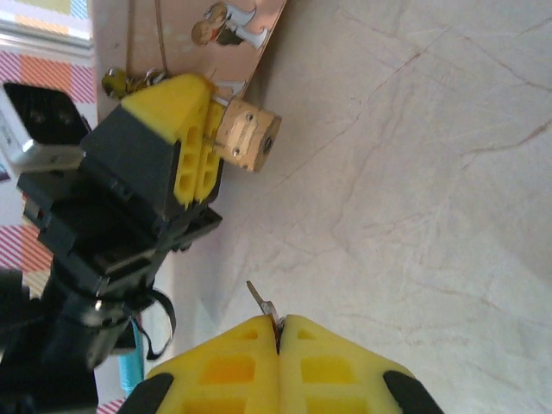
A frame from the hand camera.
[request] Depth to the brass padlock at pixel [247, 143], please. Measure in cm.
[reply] About 16.3 cm.
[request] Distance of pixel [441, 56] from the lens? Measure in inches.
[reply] Estimated at 4.9 in.
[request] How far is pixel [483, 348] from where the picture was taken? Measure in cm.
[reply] The depth is 11.5 cm.
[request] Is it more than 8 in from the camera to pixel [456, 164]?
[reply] Nope.
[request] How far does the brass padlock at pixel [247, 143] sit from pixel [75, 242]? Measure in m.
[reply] Roughly 0.090 m in a straight line.
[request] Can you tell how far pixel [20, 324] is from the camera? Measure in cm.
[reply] Around 18.5 cm.
